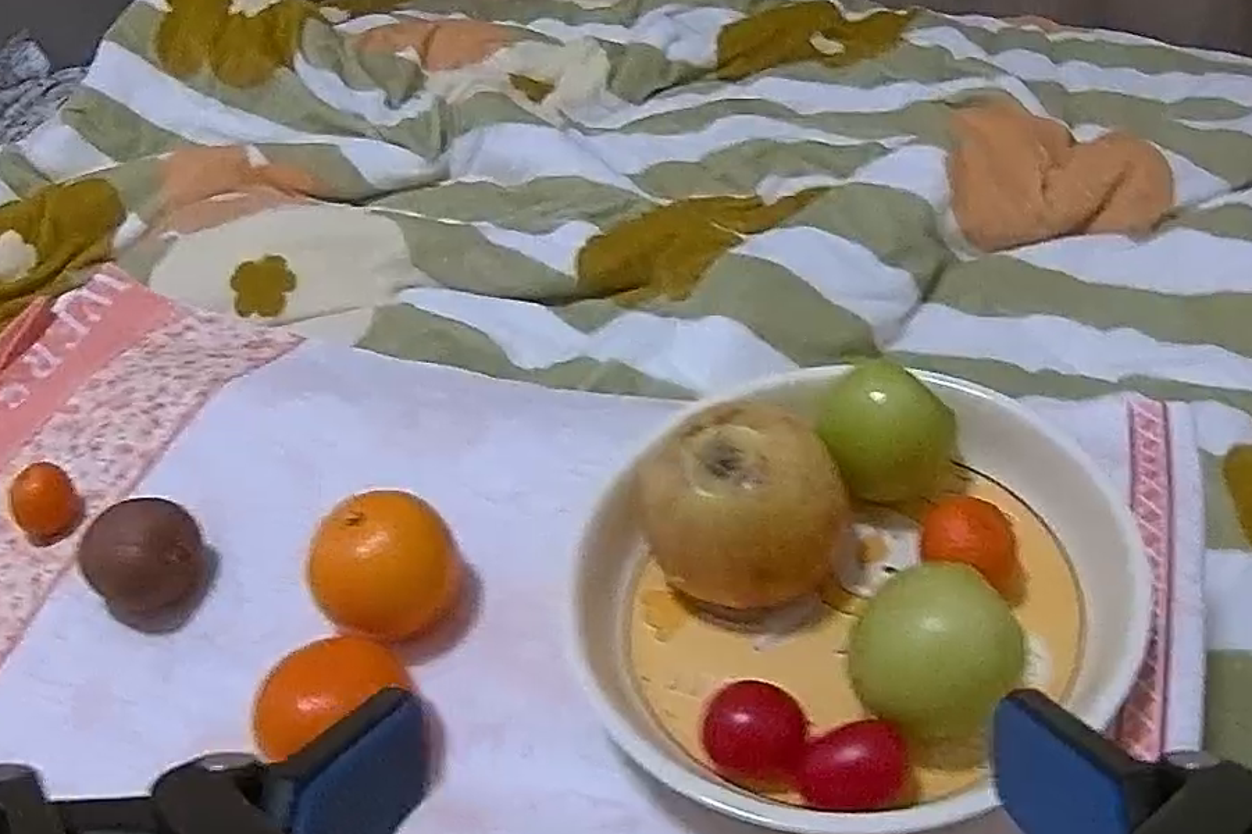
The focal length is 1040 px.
Q: Suppose the robot wants the small tangerine at (42,499) dead centre in its view. Should it rotate the camera left or right?
(A) left (B) right
A: (A)
Q: To slide the brown kiwi away from the centre of the photo, which side of it should I push, left or right?
(A) right (B) left
A: (A)
Q: If the image were cropped to keep only x < width / 2, would the small tangerine at (42,499) be cut out?
(A) no (B) yes
A: (A)
